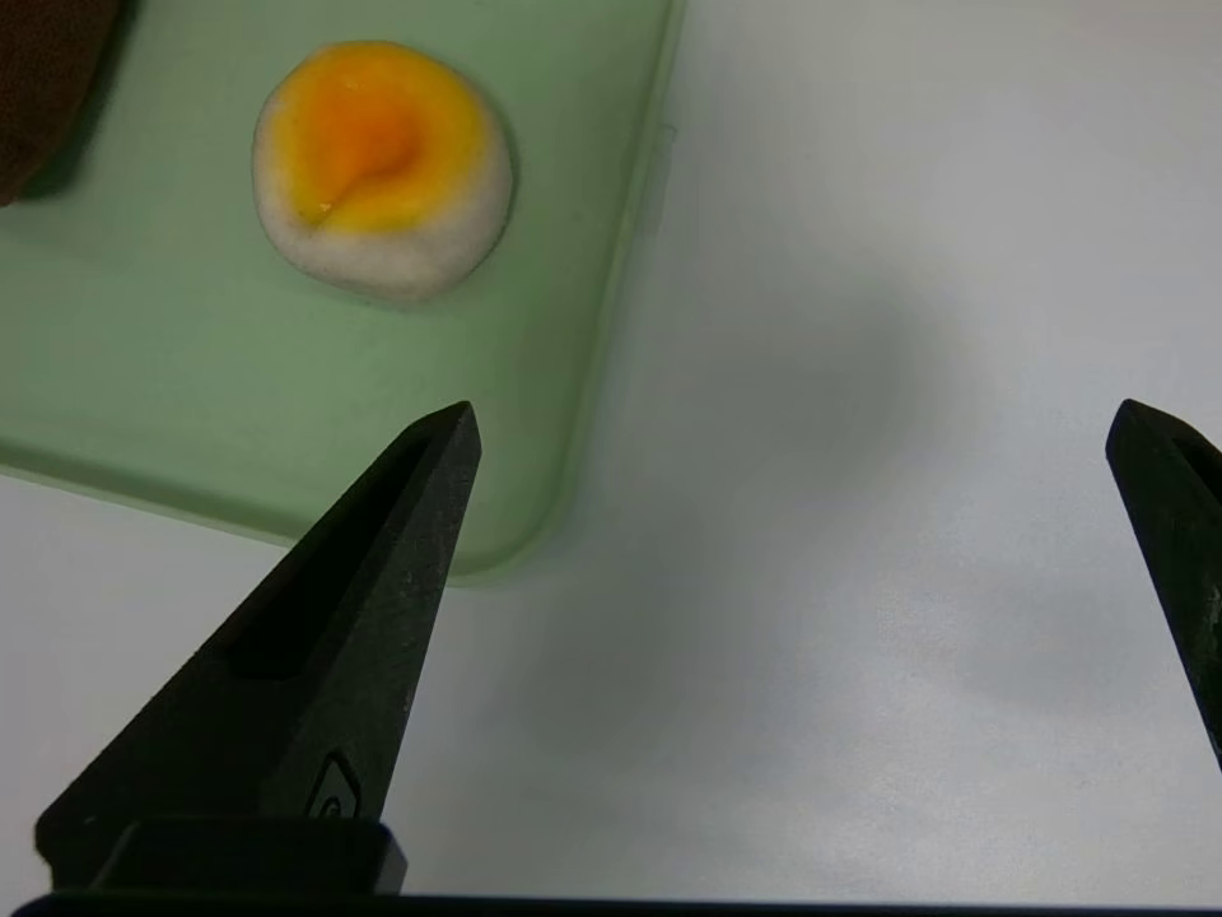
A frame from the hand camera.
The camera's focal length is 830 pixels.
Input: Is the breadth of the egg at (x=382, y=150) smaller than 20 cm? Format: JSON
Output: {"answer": true}
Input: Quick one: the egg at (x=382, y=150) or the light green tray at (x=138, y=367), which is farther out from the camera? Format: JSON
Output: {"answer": "light green tray"}
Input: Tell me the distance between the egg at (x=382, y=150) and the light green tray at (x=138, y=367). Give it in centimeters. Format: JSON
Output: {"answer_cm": 10.9}
